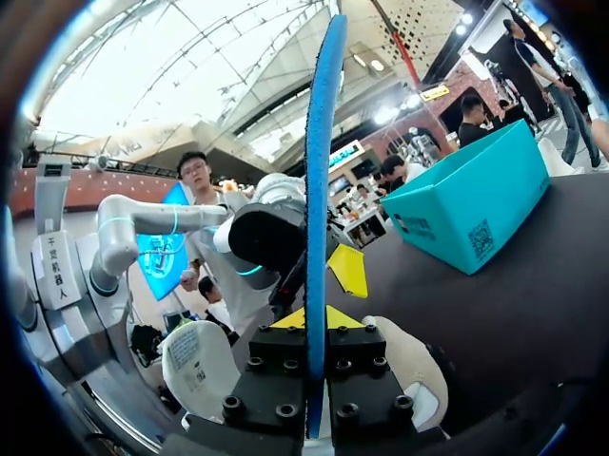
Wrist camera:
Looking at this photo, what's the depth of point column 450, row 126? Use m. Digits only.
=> 4.268
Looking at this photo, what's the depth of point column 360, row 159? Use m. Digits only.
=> 6.579
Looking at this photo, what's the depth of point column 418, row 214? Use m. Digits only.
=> 0.316
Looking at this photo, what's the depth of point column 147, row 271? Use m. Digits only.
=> 1.388
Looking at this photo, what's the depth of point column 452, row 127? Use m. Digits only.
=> 4.229
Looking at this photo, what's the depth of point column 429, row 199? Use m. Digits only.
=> 0.242
